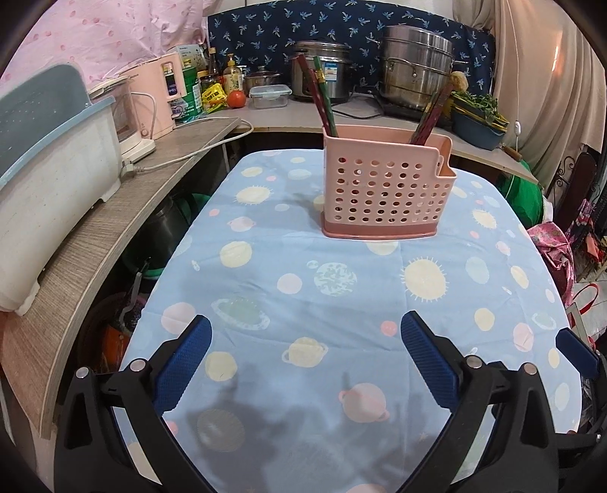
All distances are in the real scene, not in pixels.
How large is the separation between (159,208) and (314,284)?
438mm

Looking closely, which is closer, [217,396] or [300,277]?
[217,396]

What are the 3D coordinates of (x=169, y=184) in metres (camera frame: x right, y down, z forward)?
(-0.231, -0.105, 0.343)

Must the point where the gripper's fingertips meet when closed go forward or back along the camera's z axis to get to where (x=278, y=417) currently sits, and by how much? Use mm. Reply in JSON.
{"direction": "forward", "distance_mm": 44}

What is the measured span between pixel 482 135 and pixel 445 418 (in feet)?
2.711

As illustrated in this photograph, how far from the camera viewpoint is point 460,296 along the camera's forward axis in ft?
0.827

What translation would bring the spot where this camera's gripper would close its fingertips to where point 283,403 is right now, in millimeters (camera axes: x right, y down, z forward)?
(-19, 114, 53)

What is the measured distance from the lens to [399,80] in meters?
0.608

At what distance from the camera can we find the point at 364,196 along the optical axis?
282mm

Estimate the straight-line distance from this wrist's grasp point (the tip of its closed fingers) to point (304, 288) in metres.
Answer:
0.145

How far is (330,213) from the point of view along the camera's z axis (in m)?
0.312

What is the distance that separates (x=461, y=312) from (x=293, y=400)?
0.731 feet

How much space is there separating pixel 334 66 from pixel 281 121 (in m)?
0.343

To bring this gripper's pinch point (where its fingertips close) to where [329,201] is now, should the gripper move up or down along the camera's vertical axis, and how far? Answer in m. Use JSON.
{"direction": "up", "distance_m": 0.092}

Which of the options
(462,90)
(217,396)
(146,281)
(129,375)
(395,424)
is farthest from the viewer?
(462,90)

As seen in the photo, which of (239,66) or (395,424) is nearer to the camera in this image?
(395,424)

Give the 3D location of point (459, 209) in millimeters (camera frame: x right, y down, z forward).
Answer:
(303, -70, 377)

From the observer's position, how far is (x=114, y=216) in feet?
0.913

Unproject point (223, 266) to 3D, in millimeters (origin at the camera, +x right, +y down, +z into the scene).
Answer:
(-109, 27, 300)

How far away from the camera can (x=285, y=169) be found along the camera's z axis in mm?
479

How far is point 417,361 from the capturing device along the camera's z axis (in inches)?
3.49

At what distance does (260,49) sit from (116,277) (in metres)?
1.163

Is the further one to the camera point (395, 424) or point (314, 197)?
point (314, 197)

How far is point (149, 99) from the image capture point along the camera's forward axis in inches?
16.97

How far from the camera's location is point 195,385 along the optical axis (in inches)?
7.48

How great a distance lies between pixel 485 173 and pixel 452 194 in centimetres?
43.9

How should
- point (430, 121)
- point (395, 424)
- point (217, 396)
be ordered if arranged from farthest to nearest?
point (430, 121), point (217, 396), point (395, 424)
